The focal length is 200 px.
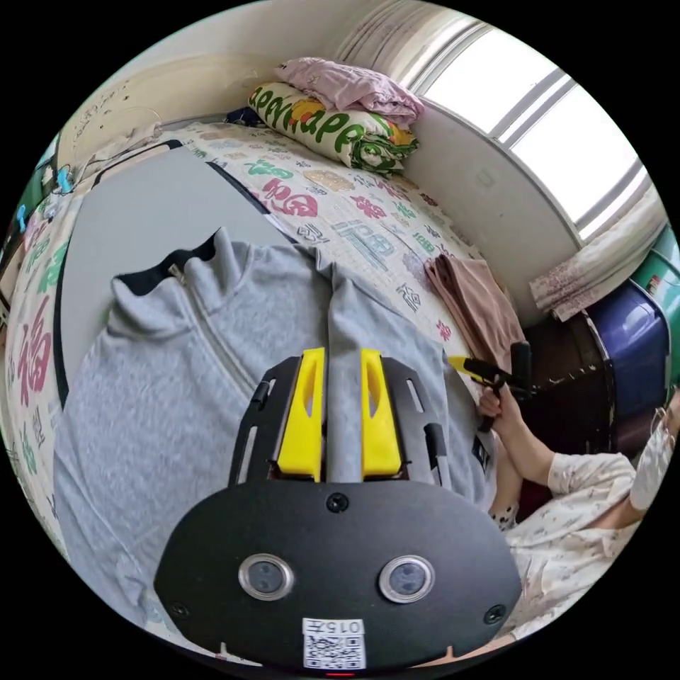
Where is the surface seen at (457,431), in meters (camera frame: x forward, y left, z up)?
(0.363, -0.249, -0.181)

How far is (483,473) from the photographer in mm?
339

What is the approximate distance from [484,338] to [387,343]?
13.78 inches

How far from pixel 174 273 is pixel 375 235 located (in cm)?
52.7

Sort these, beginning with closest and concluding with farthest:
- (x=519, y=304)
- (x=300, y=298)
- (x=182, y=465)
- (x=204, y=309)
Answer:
(x=182, y=465), (x=204, y=309), (x=300, y=298), (x=519, y=304)

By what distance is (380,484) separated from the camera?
5.0 centimetres

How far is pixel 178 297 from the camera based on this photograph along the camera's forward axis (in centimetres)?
23.4

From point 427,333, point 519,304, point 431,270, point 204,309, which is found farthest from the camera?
point 519,304

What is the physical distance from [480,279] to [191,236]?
85.1 cm

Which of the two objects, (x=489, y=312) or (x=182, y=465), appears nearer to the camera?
(x=182, y=465)

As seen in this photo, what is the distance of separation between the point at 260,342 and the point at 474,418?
1.619ft

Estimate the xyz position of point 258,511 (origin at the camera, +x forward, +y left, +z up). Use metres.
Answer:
(0.042, 0.023, -0.046)

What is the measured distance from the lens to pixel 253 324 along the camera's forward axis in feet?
0.910

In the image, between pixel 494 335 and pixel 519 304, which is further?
pixel 519 304

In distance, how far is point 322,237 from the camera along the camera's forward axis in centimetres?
44.0

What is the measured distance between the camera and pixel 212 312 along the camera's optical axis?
25.2 cm

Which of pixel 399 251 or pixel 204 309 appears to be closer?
pixel 204 309

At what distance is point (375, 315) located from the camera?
0.366 m

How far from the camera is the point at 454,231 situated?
0.971m

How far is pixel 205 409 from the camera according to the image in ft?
0.698

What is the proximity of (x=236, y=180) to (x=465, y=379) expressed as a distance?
2.779ft

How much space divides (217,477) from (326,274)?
1.202 ft

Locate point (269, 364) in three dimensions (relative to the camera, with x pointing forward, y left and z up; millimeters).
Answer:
(256, 97, -23)
